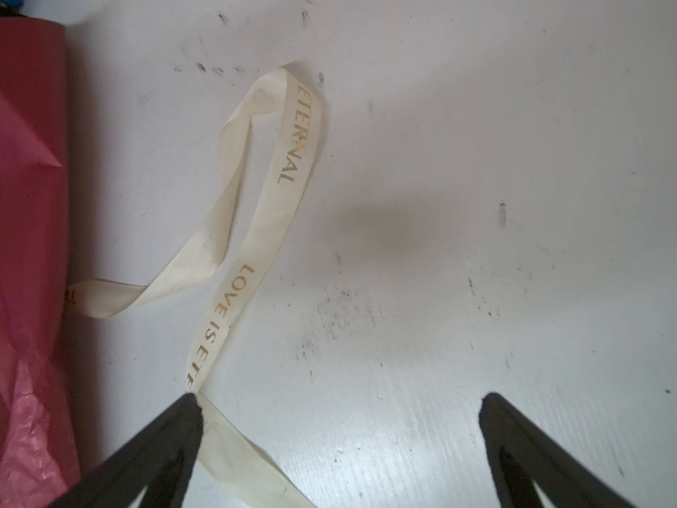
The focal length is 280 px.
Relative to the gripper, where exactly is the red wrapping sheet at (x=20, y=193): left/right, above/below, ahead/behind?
7.5 inches left, 1.5 inches up, 4.2 inches forward
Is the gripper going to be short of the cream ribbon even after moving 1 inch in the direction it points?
yes
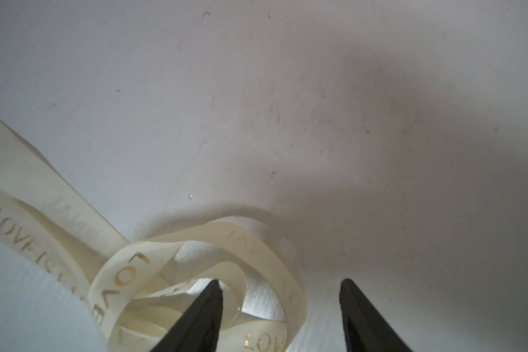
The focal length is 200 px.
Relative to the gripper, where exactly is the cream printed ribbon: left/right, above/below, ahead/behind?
5.3 inches left, 0.6 inches up, 1.3 inches forward
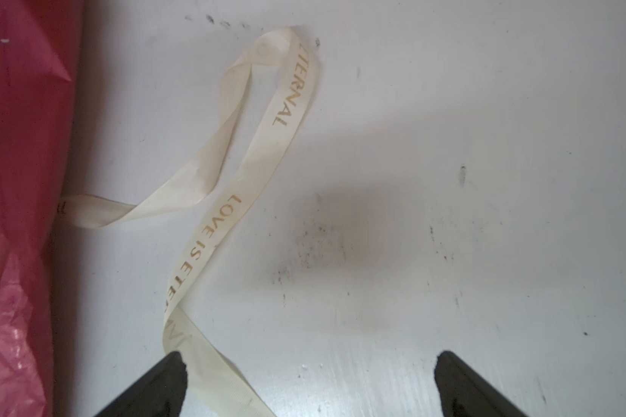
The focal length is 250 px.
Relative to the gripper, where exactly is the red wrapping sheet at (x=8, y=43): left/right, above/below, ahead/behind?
7.3 inches left, 4.3 inches up, 5.0 inches forward
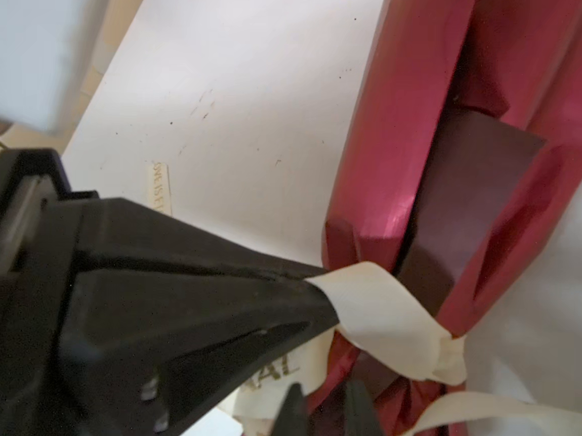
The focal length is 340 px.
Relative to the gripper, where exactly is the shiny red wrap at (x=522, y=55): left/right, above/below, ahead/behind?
2.8 inches right, 3.1 inches up, 2.7 inches forward
